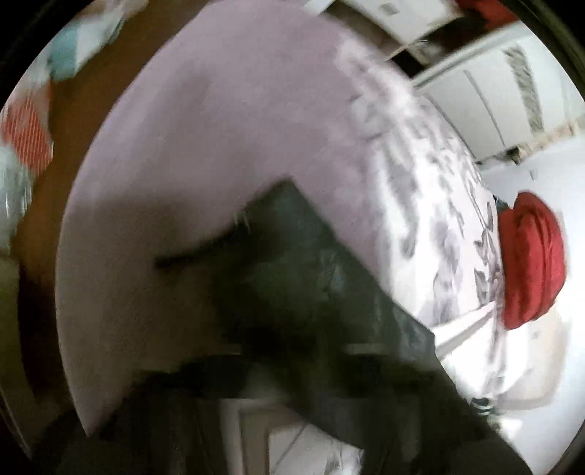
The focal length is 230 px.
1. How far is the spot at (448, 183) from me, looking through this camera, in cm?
around 32.8cm
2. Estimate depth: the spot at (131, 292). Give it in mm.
around 95mm
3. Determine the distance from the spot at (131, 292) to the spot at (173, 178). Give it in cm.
around 6.9cm
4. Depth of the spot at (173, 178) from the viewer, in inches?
around 4.5in
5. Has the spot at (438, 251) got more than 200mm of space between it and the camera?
yes
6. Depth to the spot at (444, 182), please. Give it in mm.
around 318mm
